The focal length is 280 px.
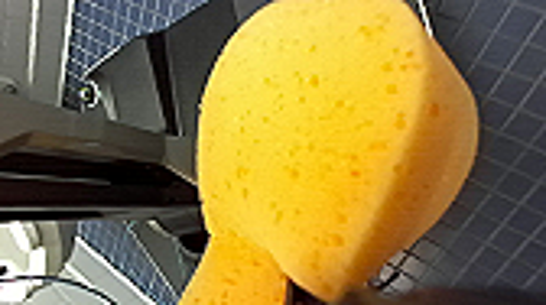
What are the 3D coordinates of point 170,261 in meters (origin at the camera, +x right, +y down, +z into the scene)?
(-0.176, 0.198, 0.527)

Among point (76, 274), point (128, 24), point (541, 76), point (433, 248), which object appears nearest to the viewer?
point (541, 76)

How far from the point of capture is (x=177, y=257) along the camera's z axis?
1.692 feet

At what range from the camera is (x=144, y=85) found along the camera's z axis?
0.531 meters

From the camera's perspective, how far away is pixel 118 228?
1.092m

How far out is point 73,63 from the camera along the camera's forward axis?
40.60 inches

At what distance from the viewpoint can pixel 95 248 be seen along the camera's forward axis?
47.06 inches

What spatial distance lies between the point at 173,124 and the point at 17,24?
781mm

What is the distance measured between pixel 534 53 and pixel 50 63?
1349 mm

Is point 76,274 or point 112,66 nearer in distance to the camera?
point 112,66

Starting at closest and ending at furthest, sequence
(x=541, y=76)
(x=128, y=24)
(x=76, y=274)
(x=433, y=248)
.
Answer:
(x=541, y=76), (x=433, y=248), (x=128, y=24), (x=76, y=274)

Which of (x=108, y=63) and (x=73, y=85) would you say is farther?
(x=73, y=85)

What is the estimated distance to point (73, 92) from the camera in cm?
106.6

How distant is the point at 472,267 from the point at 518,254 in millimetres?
85

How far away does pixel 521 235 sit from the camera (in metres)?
0.557

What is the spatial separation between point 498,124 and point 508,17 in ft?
0.615

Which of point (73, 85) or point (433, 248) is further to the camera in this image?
point (73, 85)

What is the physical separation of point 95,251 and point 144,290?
289 mm

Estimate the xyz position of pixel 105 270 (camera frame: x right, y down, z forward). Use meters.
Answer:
(-0.650, 0.473, 1.149)

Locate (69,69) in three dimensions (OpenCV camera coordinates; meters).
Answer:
(-0.725, -0.317, 1.046)

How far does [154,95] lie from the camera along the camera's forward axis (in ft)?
1.722

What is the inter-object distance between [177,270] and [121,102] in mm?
344

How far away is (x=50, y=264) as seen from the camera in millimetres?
577
